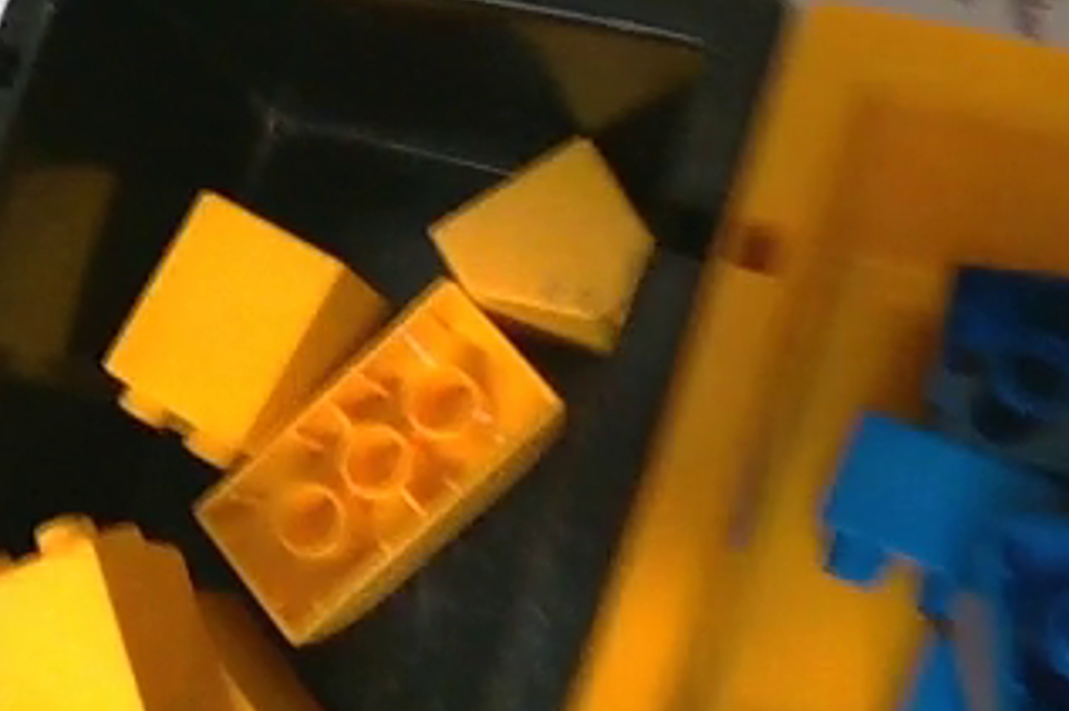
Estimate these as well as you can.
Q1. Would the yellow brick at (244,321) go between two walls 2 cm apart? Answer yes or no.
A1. No.

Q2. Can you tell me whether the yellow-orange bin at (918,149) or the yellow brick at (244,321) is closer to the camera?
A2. The yellow-orange bin is in front.

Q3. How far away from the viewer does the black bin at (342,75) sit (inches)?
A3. It's about 9.4 in away.

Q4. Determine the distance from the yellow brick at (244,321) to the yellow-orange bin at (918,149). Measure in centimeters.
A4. It's about 11.6 cm.

